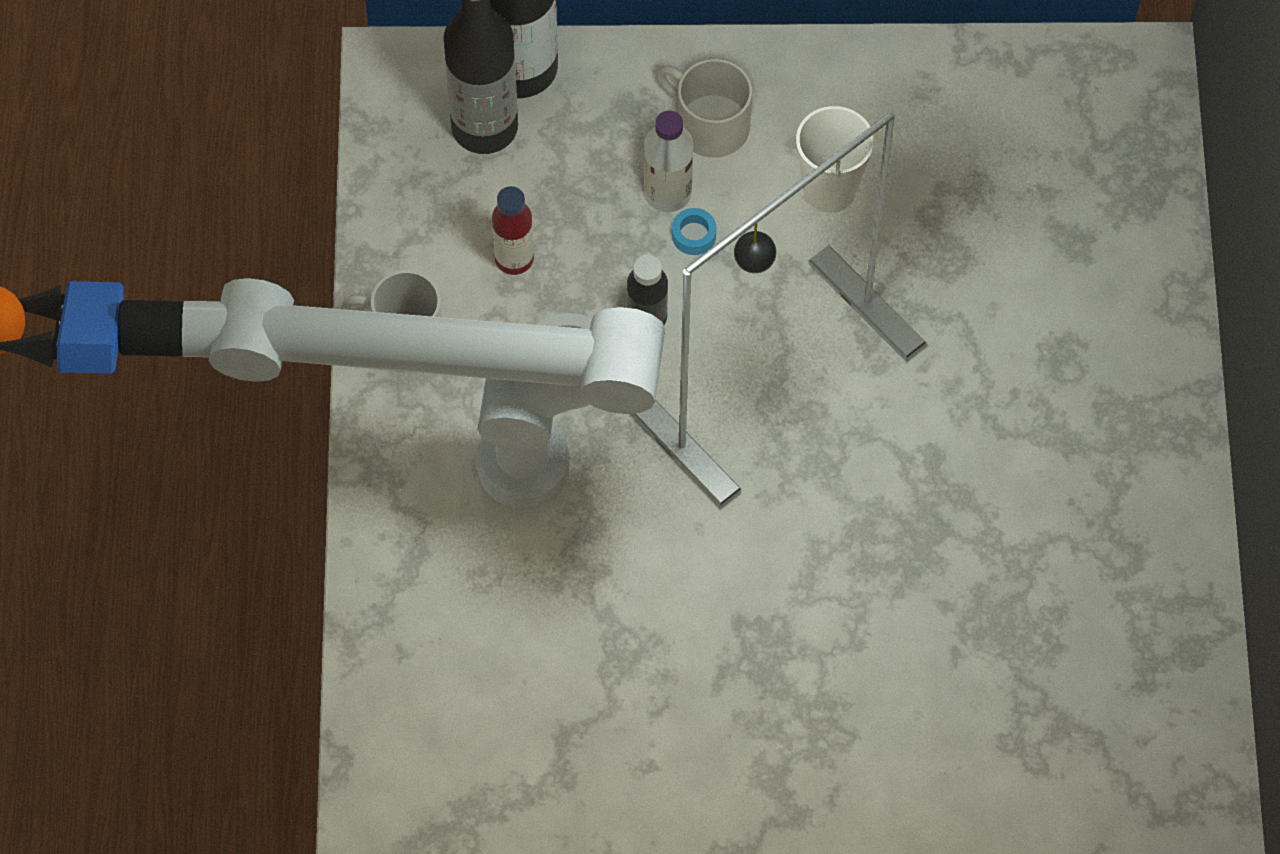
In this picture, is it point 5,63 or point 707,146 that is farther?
point 5,63

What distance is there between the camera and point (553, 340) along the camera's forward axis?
3.636 metres

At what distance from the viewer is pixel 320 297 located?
4916 millimetres

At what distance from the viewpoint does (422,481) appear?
12.780ft

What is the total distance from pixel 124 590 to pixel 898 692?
1.332m

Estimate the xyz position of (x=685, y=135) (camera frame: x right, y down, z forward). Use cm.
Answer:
(4.9, -31.7, 393.7)

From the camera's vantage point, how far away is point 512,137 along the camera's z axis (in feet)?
13.357

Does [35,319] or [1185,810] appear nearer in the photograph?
[1185,810]

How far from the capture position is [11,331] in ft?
12.218

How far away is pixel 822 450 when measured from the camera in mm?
3912

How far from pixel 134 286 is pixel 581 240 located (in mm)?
1094

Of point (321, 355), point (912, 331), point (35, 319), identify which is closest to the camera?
point (321, 355)

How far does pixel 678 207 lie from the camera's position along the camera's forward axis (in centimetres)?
403.4

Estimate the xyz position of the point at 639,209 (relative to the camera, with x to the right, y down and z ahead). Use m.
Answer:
(-0.001, -0.243, 4.040)

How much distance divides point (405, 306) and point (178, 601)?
908mm

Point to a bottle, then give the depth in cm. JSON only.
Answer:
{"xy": [648, 288], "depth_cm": 389.0}

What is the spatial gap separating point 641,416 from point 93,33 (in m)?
1.510

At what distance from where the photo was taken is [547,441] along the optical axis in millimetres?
3737
